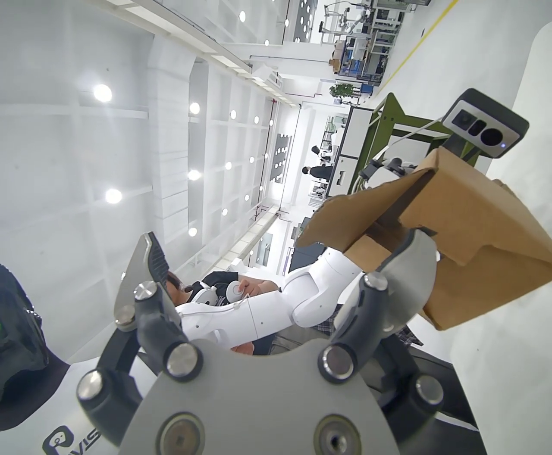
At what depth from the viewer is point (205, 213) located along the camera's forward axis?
539.1cm

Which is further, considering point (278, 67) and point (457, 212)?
point (278, 67)

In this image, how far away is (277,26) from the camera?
186.83 inches

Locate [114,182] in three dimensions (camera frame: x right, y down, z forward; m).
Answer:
(-2.896, -0.663, 3.775)

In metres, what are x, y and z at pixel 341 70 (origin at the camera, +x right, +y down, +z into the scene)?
(1.438, -2.920, 3.892)

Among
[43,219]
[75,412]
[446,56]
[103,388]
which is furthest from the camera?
[43,219]

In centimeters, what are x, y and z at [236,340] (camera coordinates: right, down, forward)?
(-6.8, 26.2, 43.2)

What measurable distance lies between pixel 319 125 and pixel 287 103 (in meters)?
1.35

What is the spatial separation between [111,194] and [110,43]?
2578mm

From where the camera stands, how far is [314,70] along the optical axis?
13.923ft

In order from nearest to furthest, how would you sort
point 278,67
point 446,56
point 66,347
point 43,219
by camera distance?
point 446,56
point 43,219
point 66,347
point 278,67

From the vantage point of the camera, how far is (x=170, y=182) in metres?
4.40

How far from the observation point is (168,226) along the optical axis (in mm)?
4592

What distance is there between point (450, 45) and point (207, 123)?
4.46 metres

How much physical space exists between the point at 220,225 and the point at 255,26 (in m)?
5.09

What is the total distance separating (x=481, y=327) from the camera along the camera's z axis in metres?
0.30

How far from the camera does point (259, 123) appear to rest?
6423 mm

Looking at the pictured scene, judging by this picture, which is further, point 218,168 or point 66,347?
point 218,168

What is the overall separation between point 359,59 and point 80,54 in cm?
466.5

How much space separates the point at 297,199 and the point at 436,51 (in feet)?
15.70

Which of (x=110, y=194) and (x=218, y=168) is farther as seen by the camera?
(x=218, y=168)

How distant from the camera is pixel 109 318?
160.87 inches

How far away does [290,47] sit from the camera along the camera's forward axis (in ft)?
14.13
